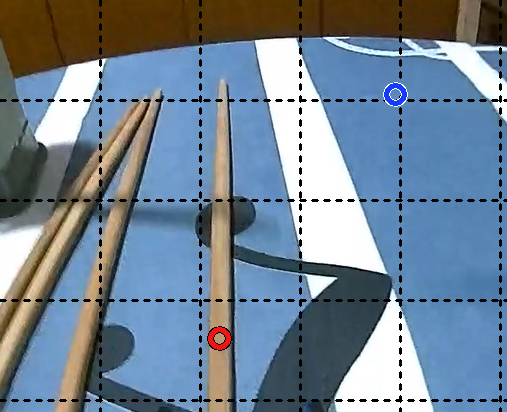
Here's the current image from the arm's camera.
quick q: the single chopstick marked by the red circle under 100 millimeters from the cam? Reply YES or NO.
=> NO
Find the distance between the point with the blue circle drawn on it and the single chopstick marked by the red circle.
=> around 183 millimeters
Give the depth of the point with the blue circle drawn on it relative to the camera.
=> around 263 millimeters
